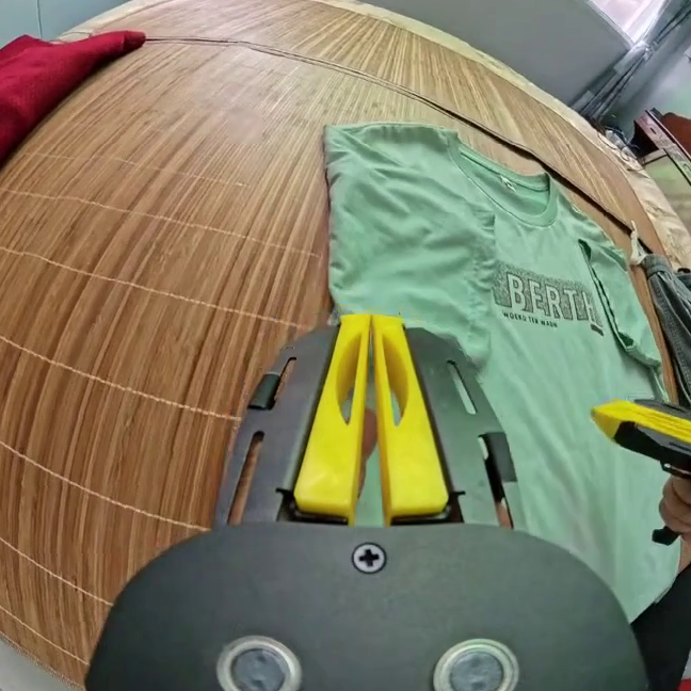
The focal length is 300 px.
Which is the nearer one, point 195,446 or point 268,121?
point 195,446

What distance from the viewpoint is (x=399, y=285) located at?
216 millimetres

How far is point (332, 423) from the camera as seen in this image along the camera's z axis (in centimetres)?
8.0

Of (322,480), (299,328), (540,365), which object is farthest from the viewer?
(540,365)

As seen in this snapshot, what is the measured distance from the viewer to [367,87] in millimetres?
328

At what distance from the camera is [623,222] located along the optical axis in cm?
46.0

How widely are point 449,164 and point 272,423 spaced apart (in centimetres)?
34.8

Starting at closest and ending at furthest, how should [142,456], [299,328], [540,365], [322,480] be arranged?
[322,480]
[142,456]
[299,328]
[540,365]

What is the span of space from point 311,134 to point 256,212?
0.417 feet

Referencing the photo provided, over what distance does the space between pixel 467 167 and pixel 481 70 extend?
0.677 metres

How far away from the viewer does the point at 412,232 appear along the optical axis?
0.236 metres

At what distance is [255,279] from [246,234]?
1.58 inches

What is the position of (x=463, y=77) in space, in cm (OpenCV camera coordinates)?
(26.5, -62.4, 49.1)

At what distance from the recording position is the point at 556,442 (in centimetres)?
21.5

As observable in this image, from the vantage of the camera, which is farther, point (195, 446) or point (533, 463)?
point (533, 463)

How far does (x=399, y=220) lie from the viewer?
0.772 feet

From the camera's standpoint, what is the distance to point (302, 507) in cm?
6.4

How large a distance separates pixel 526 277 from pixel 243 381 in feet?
0.942

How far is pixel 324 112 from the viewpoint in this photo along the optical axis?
0.280 m

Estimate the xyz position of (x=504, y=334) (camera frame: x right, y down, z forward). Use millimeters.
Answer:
(138, -8, 238)

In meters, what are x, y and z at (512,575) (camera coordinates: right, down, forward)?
(0.030, 0.044, 0.041)

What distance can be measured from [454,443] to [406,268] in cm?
17.4
